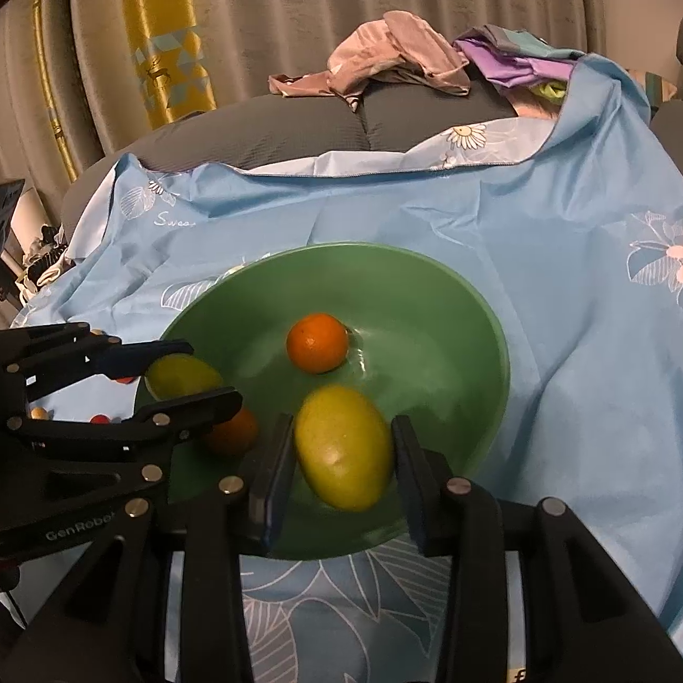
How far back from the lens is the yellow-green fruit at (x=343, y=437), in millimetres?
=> 94
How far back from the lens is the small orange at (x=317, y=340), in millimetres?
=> 224
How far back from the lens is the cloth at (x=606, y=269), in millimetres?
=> 286
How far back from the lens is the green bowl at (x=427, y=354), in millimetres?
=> 226
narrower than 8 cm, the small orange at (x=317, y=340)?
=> yes
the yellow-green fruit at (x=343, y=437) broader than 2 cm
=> yes
